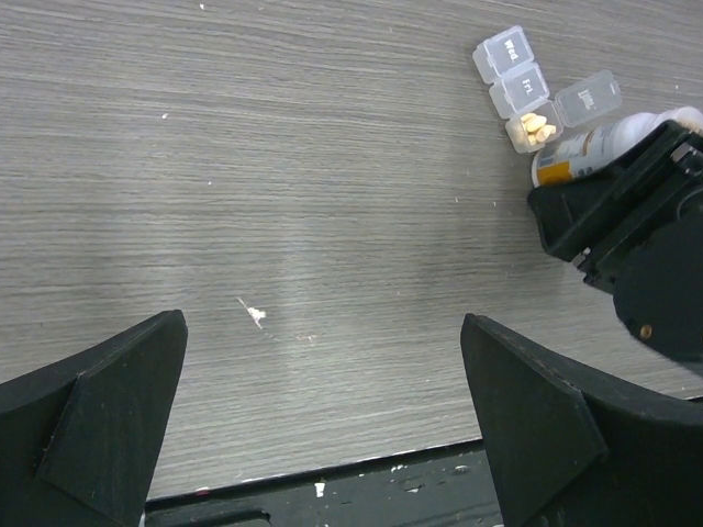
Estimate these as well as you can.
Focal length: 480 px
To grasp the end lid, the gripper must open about 28 millimeters.
